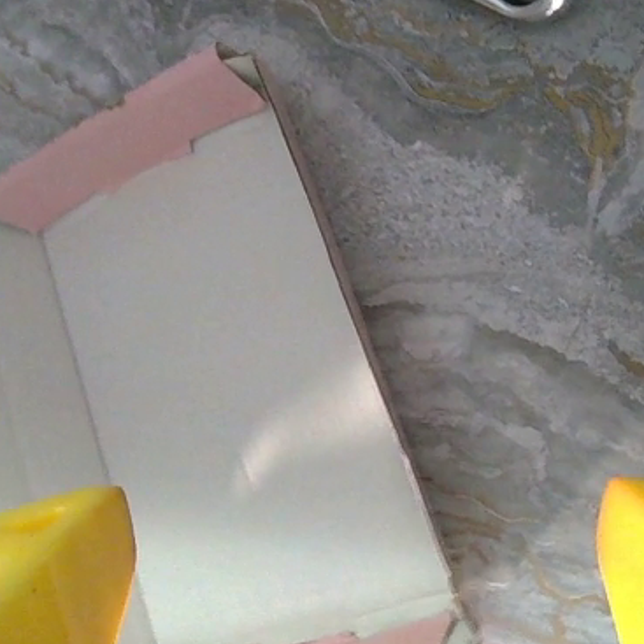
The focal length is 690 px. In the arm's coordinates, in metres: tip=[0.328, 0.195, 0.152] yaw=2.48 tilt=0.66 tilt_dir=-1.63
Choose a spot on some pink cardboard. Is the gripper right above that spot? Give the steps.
Pink cardboard: at (199, 97)
Spot straight below the gripper: (536, 401)
Offset right in the image ≈ -0.105 m
Offset up in the image ≈ 0.105 m
Image right, in the arm's axes = (cos(yaw), sin(yaw)) = (cos(2.48), sin(2.48)) = (-0.789, 0.614)
Image up, in the arm's axes = (-sin(yaw), cos(yaw)) = (-0.614, -0.789)
Move = offset right × image right + offset up × image up = -0.105 × (-0.789, 0.614) + 0.105 × (-0.614, -0.789) = (0.018, -0.147) m
Target = tip + move = (0.328, 0.195) + (0.018, -0.147) = (0.346, 0.048) m
Distance to move = √(0.018² + (-0.147)²) = 0.148 m
Lined up (within 0.02 m)? 0.148 ≥ 0.02, so no
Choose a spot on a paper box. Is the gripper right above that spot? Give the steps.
Paper box: at (135, 322)
Spot straight below the gripper: (536, 401)
Offset right in the image ≈ -0.156 m
Offset up in the image ≈ 0.027 m
Image right, in the arm's axes = (cos(yaw), sin(yaw)) = (cos(2.48), sin(2.48)) = (-0.789, 0.614)
Image up, in the arm's axes = (-sin(yaw), cos(yaw)) = (-0.614, -0.789)
Move = offset right × image right + offset up × image up = -0.156 × (-0.789, 0.614) + 0.027 × (-0.614, -0.789) = (0.107, -0.117) m
Target = tip + move = (0.328, 0.195) + (0.107, -0.117) = (0.435, 0.078) m
Distance to move = √(0.107² + (-0.117)²) = 0.159 m
Lined up (within 0.02 m)? 0.159 ≥ 0.02, so no
